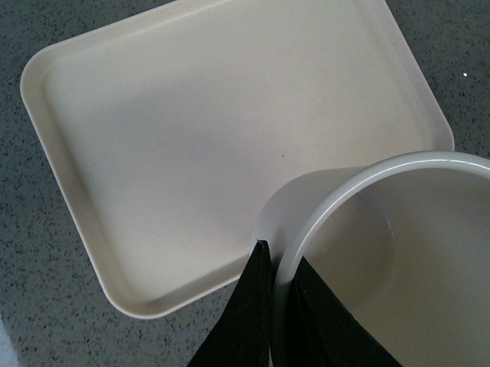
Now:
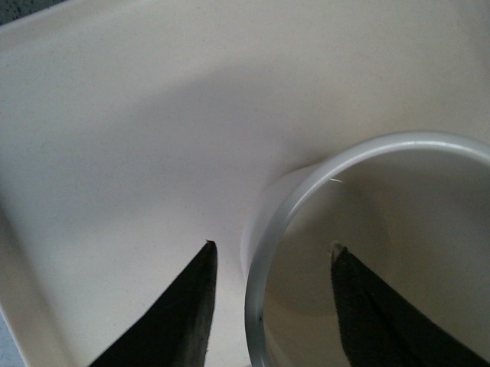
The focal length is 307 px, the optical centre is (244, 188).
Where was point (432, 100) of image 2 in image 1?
[351, 87]
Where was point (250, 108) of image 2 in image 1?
[234, 89]
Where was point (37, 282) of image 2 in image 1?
[93, 198]
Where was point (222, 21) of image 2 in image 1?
[216, 36]
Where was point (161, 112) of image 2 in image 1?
[177, 91]
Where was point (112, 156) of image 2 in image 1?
[145, 118]
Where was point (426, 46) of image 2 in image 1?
[345, 54]
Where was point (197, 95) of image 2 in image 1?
[200, 81]
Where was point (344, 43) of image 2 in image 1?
[293, 51]
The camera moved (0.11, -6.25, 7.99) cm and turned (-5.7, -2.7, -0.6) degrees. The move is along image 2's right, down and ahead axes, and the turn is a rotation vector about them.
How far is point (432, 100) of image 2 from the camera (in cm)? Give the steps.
Match in image 1: (351, 87)
Lens distortion: small
Corrected for the turn = (351, 87) rotated by (5.7, 2.7, 0.6) degrees = (373, 51)
Disparity in x = 373 − 432 = -59 px
Pixels from centre = 373 − 244 = 129 px
Depth = (focal length × move right − pixels from centre × move ahead) / disparity = (307 × 0.11 − 129 × 7.99) / (-59) = (33.77 − 1030.71) / (-59) = -996.94 / (-59) = 16.9 cm
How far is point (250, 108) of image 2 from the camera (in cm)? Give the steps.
Match in image 1: (234, 89)
Lens distortion: small
Corrected for the turn = (234, 89) rotated by (5.7, 2.7, 0.6) degrees = (250, 54)
Disparity in y = 54 − 108 = -54 px
Pixels from centre = 54 − 188 = -134 px
Depth = (focal length × move down − pixels from centre × move ahead) / disparity = (307 × (-6.25) − (-134) × 7.99) / (-54) = (-1918.75 − (-1070.66)) / (-54) = -848.09 / (-54) = 15.7 cm
